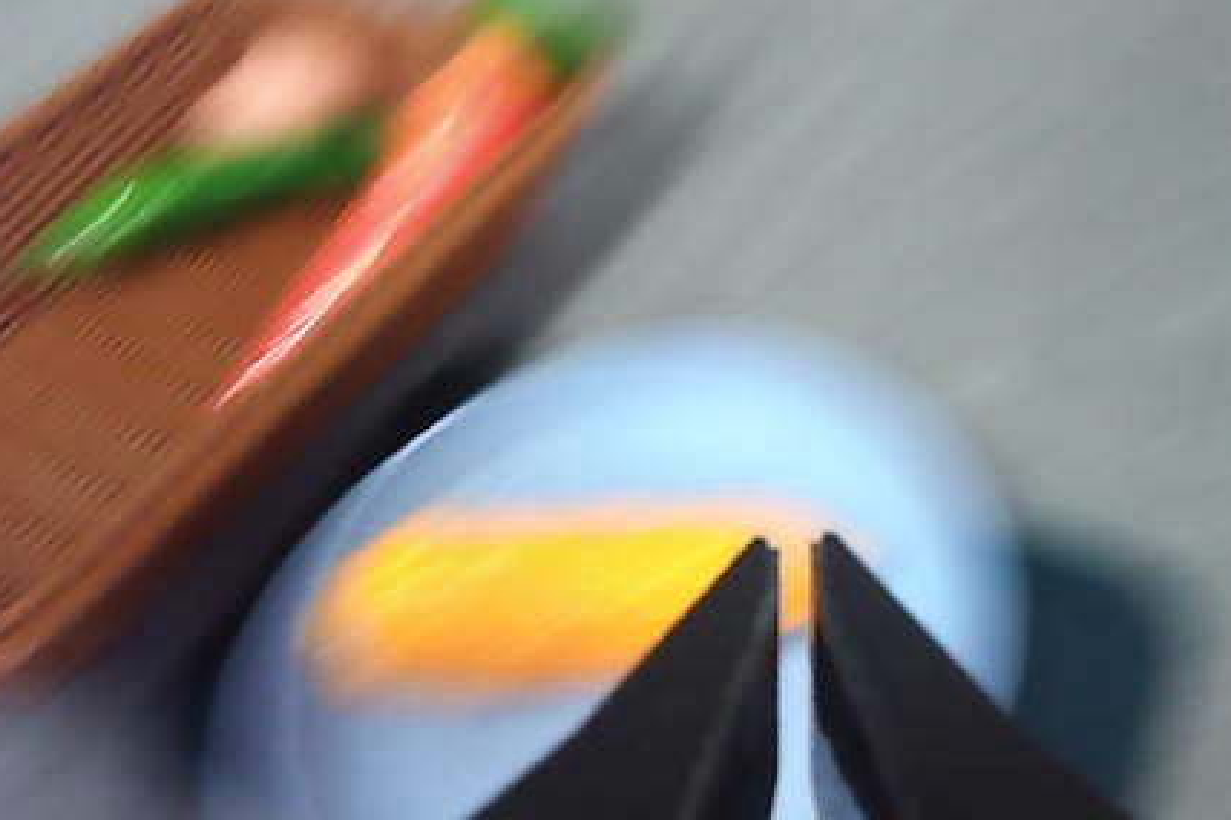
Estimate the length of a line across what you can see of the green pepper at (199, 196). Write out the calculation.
True span ~ 3.1 cm
Opposite edges: (185, 149), (209, 226)
Span in the image = sqrt((209 - 185)**2 + (226 - 149)**2) = 81 px
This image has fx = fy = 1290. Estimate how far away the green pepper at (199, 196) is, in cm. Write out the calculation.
Depth = focal length * true span / span in the image = 1290 * 3.1 / 81 = 49.4 cm
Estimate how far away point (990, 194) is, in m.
0.52
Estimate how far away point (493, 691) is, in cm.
37.5
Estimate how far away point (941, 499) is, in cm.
41.3
